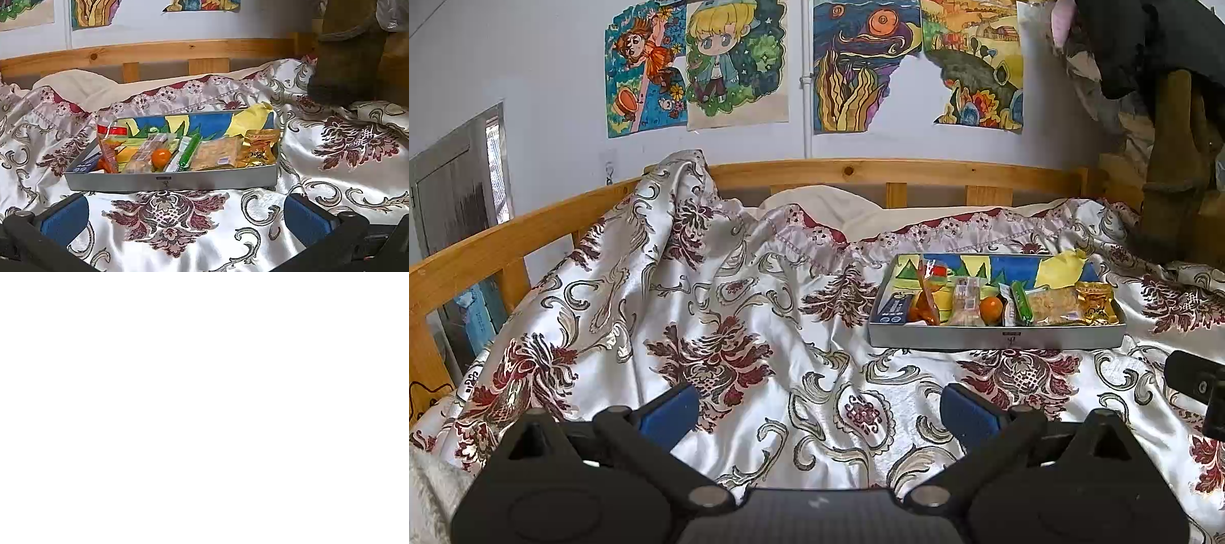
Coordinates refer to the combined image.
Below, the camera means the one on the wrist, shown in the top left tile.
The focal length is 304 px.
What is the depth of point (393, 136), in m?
0.373
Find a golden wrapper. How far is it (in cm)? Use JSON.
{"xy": [259, 148], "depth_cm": 46.9}
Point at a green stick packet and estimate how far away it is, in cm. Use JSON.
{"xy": [190, 152], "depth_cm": 50.9}
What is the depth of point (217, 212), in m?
0.395
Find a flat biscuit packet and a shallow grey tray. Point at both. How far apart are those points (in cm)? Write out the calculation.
Flat biscuit packet: at (219, 154), depth ≈ 47.4 cm
Shallow grey tray: at (171, 180), depth ≈ 44.2 cm
Offset in the image plane ≈ 8.3 cm
Depth offset = 47.4 − 44.2 = 3.2 cm
Distance = √(offset in the image plane² + depth offset²) = √(8.3² + 3.2²) = 8.9 cm
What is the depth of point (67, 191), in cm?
48.5
